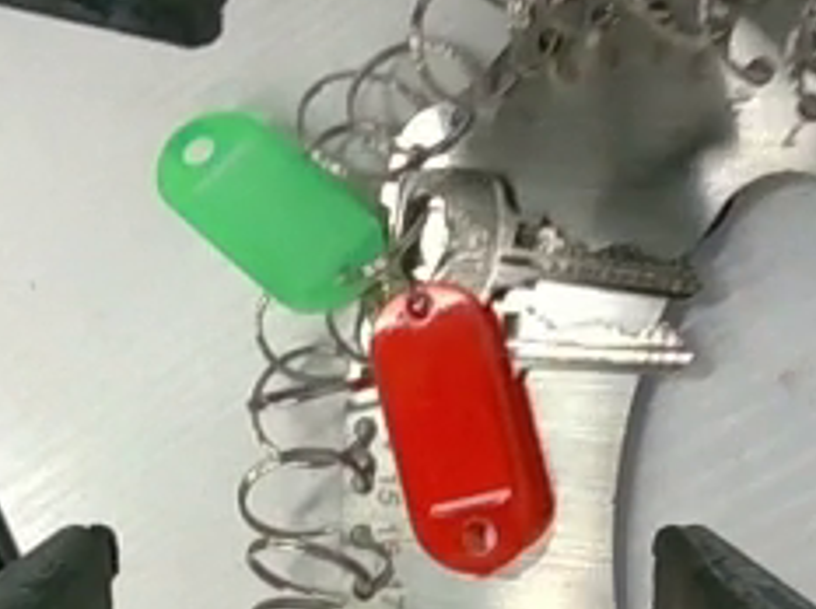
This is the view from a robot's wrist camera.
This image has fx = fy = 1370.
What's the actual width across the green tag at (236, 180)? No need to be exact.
2 cm.

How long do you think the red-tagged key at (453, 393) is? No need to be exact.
5 cm.

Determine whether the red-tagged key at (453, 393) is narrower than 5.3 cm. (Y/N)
Y.

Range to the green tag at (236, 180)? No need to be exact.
23 cm.

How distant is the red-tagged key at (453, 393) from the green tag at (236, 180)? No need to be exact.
5 cm.

